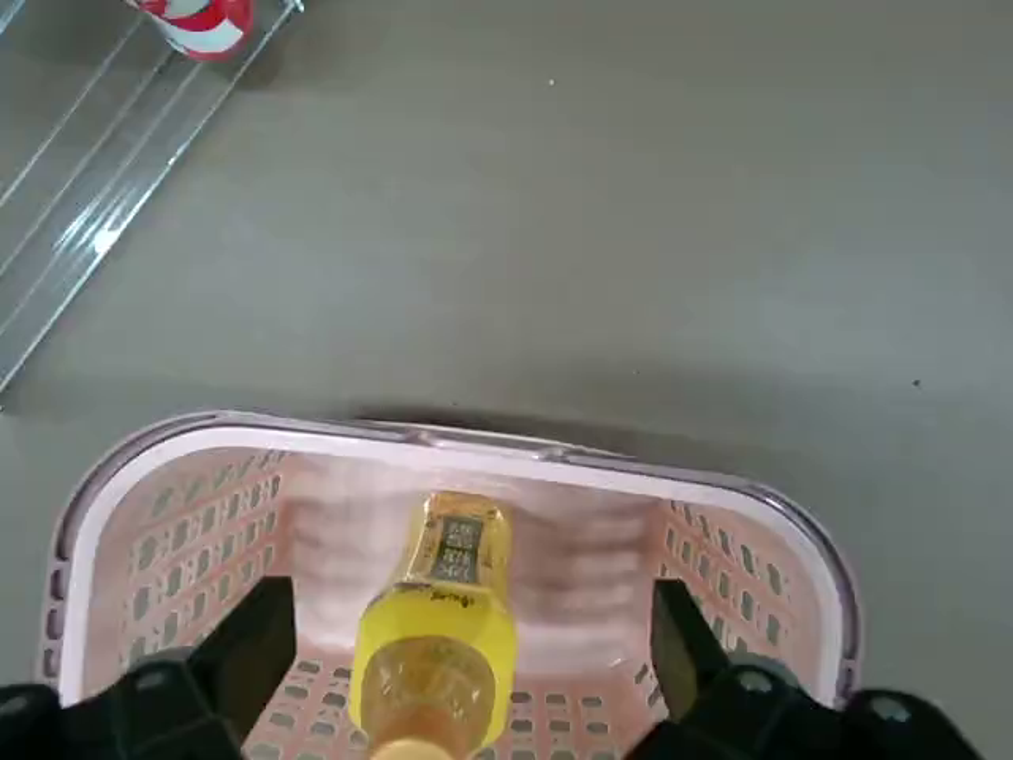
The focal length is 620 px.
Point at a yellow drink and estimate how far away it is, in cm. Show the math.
Position in the image: (439, 627)
Edges: (362, 617), (516, 636)
Apparent size = sqrt((516 - 362)^2 + (636 - 617)^2) = 155 px
Real size: about 5.9 cm
Depth = focal length * real size / apparent size = 620 * 5.9 / 155 = 23.6 cm
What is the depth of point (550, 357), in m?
0.390
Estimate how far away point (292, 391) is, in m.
0.387
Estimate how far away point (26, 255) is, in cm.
37.1
